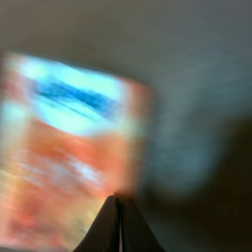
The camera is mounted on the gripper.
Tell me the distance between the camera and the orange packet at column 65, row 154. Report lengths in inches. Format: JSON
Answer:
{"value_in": 5.0}
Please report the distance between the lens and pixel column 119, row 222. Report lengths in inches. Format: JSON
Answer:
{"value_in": 3.3}
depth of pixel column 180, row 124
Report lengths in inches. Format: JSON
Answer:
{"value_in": 4.1}
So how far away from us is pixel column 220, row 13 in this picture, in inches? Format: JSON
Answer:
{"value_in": 4.0}
